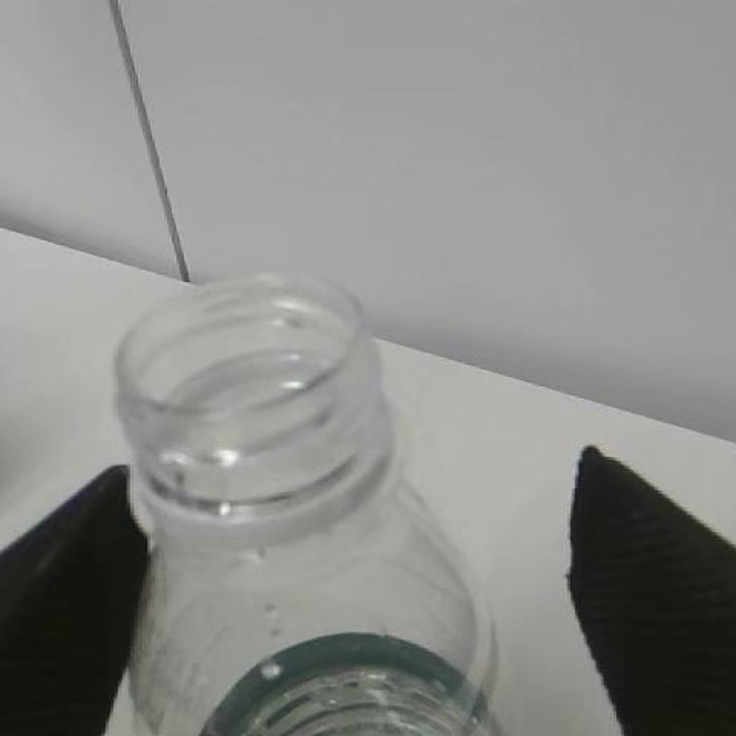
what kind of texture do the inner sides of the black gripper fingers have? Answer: fine ridges
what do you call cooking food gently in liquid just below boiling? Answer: simmering
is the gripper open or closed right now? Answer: it's open, with a wide gap between the fingers.
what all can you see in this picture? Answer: a clear bottle with no cap, two black gripper fingers, a white surface and a pale grey wall or panel with a dark seam.
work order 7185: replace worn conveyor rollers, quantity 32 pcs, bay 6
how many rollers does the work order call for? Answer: 32 pcs
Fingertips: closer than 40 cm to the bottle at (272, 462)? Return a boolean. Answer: true
